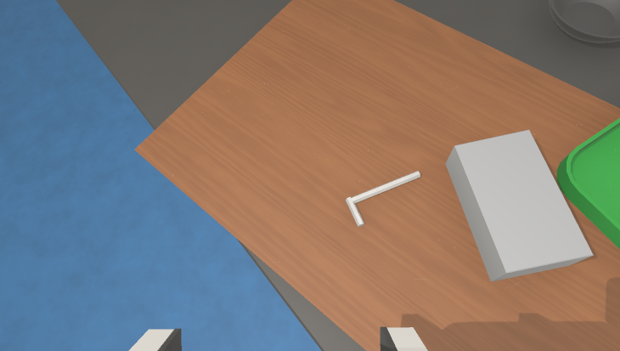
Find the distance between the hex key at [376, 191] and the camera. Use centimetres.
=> Measured from the camera, the hex key at [376, 191] is 40.5 centimetres away.
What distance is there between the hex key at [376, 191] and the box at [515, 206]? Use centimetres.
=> The distance of the hex key at [376, 191] from the box at [515, 206] is about 12.1 centimetres.
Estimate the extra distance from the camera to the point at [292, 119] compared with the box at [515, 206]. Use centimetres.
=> How much farther the point at [292, 119] is than the box at [515, 206] from the camera: 10.3 centimetres.
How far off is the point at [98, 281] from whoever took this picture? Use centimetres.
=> By my estimate, the point at [98, 281] is 106.4 centimetres from the camera.
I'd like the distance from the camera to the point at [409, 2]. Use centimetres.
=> The camera sees the point at [409, 2] at a depth of 51.2 centimetres.
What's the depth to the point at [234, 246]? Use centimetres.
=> By my estimate, the point at [234, 246] is 107.2 centimetres from the camera.
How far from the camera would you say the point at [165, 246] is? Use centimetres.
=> The distance between the lens and the point at [165, 246] is 108.9 centimetres.
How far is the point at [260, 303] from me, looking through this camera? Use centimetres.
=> The camera's distance to the point at [260, 303] comes out to 100.7 centimetres.
